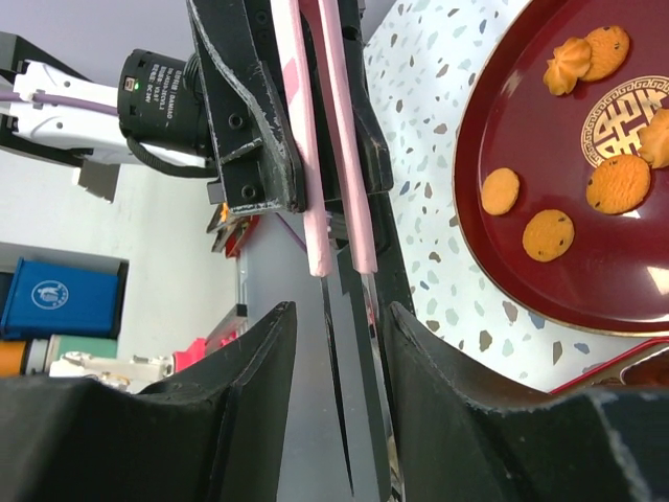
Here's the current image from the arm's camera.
Which side, left or right, should the arm veer to deliberately nudge the round cookie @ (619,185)?
A: left B: right
Answer: B: right
If we cropped this photo down to only its left half, would the gold emblem still be in it?
A: yes B: no
Answer: B: no
